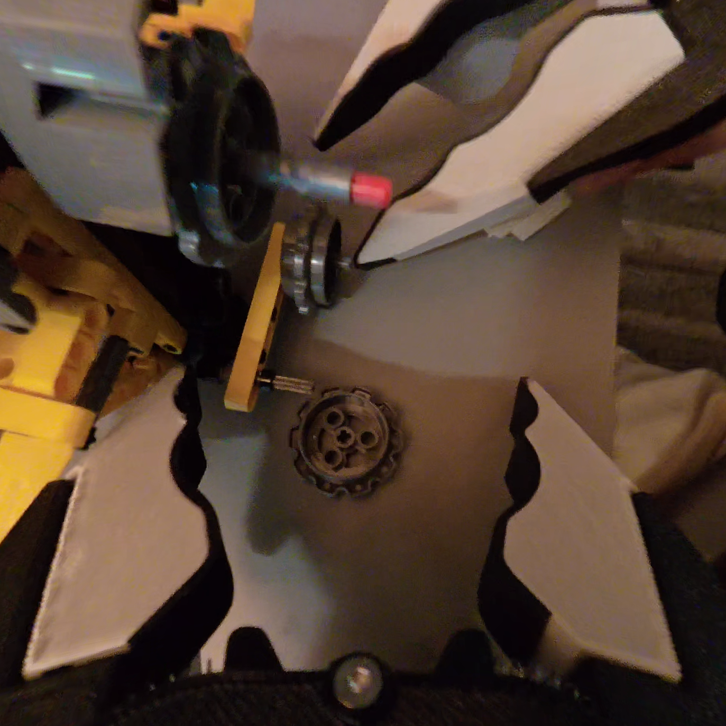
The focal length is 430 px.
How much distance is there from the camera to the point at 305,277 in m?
0.149

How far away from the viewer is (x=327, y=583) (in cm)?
13.5

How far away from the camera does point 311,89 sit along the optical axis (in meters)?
0.225

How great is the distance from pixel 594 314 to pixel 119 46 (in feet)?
0.555

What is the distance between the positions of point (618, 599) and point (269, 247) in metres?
0.143

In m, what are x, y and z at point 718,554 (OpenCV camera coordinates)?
(0.163, 0.089, 0.185)

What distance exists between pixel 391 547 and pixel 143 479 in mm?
87

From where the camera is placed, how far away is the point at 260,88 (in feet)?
0.299

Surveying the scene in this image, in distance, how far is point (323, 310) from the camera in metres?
0.176

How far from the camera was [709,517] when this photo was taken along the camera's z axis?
0.641 ft

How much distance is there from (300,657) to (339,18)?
0.965 feet

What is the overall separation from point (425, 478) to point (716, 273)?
47.84 inches

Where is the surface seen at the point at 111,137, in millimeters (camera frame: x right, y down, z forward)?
(-38, -33, 69)

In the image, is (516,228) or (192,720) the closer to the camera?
(192,720)

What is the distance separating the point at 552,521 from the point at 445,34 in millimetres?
153

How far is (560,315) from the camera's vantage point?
6.85 inches

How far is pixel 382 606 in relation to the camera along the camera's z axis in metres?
0.132

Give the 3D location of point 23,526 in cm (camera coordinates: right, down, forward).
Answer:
(-6.0, 2.9, 7.2)

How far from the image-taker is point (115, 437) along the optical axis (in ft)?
0.317
